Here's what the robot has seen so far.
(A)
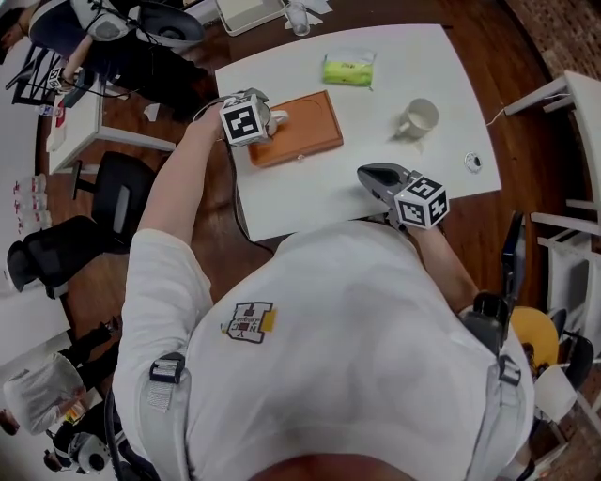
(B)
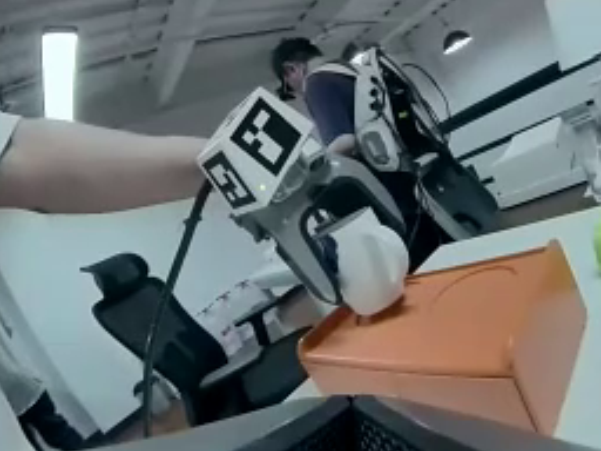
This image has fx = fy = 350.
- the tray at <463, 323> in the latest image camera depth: 0.258 m.
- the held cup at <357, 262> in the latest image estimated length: 0.095 m.
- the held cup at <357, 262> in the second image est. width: 0.064 m.
